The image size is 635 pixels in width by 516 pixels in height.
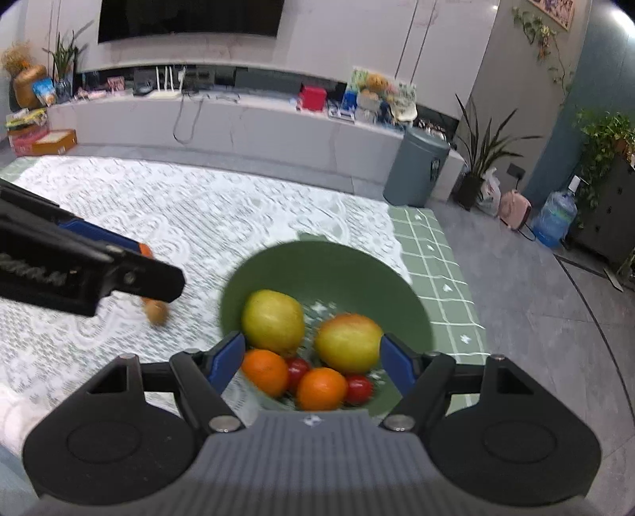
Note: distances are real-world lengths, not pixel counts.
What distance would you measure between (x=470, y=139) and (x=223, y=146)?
1523mm

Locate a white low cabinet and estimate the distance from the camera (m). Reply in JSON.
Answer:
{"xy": [238, 131], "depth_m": 1.469}

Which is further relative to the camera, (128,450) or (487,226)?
(487,226)

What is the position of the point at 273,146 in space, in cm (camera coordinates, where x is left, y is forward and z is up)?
(21.9, 153.6, 66.6)

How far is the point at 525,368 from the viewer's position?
0.864 metres

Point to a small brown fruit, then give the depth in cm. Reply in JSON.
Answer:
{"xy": [156, 311], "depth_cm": 28.2}

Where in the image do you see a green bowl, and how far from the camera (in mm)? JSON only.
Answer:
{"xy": [302, 266], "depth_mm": 330}

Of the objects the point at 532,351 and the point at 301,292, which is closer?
the point at 301,292

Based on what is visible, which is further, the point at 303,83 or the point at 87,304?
the point at 303,83

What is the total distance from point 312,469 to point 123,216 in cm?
49.7

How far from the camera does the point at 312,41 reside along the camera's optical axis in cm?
132.6

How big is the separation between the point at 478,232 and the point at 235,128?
149.5 centimetres

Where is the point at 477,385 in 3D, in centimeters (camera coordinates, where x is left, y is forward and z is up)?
(-5.2, 7.8, -3.7)

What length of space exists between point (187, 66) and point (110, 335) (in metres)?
1.820

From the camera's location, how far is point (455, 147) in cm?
162.8

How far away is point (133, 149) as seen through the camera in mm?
1471

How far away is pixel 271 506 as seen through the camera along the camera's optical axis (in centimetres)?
3.3

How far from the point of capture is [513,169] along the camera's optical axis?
176.9 centimetres

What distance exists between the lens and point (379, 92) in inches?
57.47

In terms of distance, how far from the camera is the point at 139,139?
4.820 ft
